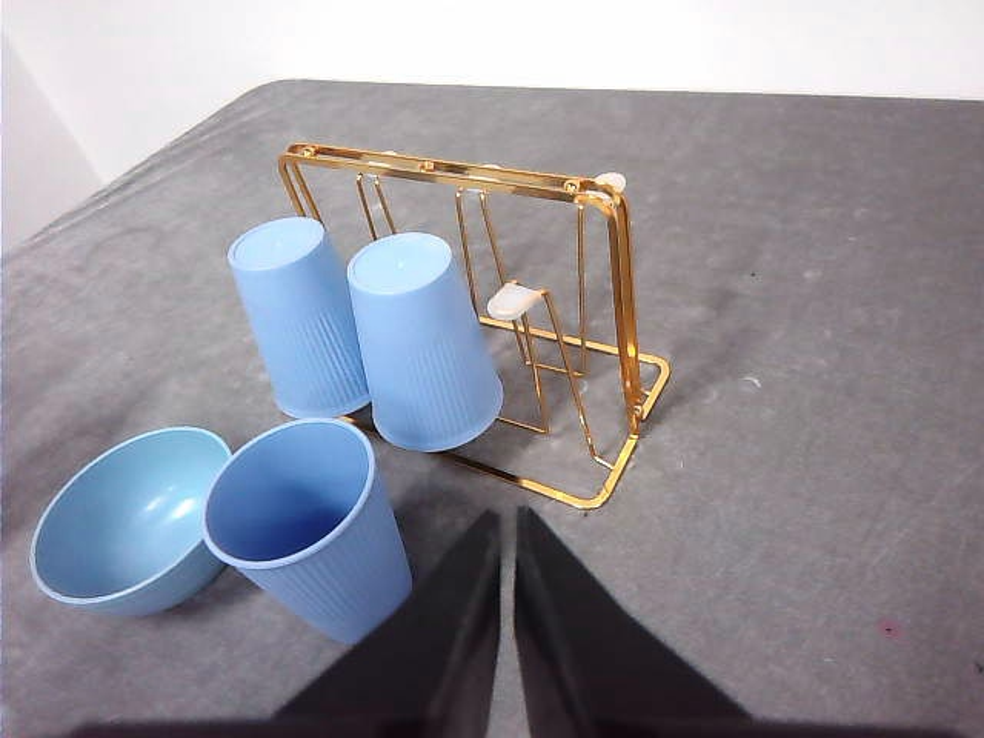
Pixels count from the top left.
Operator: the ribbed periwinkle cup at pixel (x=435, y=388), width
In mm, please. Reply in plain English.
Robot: The ribbed periwinkle cup at pixel (x=435, y=388) is approximately 66 millimeters in width.
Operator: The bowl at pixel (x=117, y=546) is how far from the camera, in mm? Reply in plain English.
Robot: The bowl at pixel (x=117, y=546) is at a depth of 432 millimeters.
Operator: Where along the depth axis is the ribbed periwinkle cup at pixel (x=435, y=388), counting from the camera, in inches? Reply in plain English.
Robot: In this image, the depth of the ribbed periwinkle cup at pixel (x=435, y=388) is roughly 15.0 inches.
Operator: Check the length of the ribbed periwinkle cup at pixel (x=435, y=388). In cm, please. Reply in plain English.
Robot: The longest side of the ribbed periwinkle cup at pixel (x=435, y=388) is approximately 12.6 centimeters.
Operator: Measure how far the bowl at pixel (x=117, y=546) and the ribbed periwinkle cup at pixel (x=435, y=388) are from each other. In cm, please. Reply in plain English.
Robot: The bowl at pixel (x=117, y=546) and the ribbed periwinkle cup at pixel (x=435, y=388) sit about 23.1 centimeters from each other.
